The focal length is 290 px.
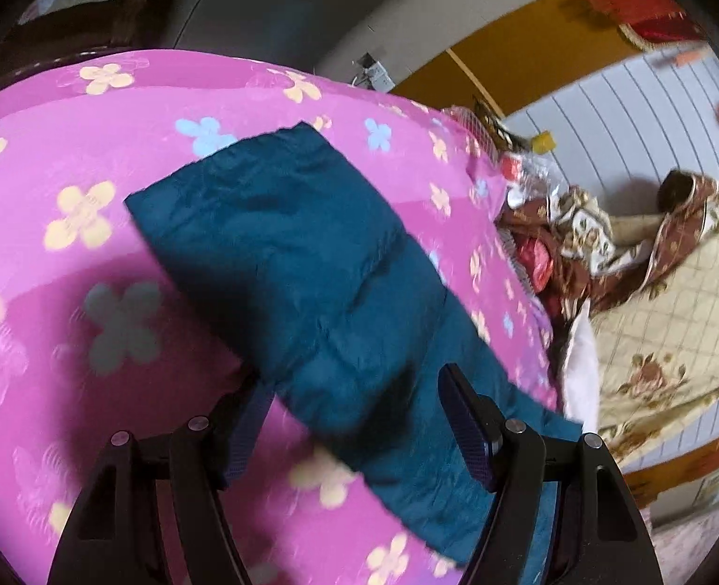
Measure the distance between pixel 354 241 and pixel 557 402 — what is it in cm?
62.6

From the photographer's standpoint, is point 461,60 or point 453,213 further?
point 461,60

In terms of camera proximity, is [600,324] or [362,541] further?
[600,324]

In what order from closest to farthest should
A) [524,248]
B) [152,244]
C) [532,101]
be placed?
[152,244] → [524,248] → [532,101]

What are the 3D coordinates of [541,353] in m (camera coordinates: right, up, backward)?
(0.366, -0.120, -0.491)

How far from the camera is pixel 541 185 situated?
1.919 ft

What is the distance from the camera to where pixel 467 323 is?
20.8cm

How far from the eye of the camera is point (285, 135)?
0.139 m

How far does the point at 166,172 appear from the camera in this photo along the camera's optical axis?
0.112 m

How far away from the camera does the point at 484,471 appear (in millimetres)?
65

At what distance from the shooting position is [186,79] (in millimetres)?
129

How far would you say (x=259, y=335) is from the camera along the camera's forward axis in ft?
0.342

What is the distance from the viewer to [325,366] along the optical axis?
11.8 cm

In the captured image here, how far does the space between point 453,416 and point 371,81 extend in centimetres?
129.0

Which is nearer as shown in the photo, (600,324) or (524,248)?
(524,248)

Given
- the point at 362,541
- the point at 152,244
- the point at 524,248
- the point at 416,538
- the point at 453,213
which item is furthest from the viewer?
the point at 524,248

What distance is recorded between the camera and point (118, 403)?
72mm

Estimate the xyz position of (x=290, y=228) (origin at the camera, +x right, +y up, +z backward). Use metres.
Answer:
(-0.030, 0.028, -0.121)

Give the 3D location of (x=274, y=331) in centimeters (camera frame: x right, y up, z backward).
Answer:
(-3.3, -1.5, -10.7)

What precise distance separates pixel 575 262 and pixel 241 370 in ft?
2.603

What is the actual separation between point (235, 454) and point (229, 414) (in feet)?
0.044

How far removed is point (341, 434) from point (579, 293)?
0.770 metres

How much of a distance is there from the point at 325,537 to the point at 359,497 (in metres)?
0.030
